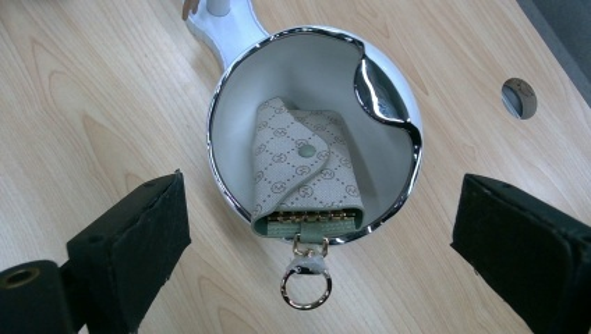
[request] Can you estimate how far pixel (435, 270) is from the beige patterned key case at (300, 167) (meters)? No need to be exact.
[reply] That's roughly 0.19 meters.
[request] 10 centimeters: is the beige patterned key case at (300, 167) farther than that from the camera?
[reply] yep
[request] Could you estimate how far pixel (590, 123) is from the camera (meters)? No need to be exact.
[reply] It's about 0.36 meters away.
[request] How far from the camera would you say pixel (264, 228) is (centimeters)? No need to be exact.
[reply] Somewhere near 17 centimeters.
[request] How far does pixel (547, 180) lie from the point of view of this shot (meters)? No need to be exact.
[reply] 0.33 meters.
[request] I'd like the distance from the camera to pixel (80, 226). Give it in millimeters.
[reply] I'd estimate 220 millimeters.
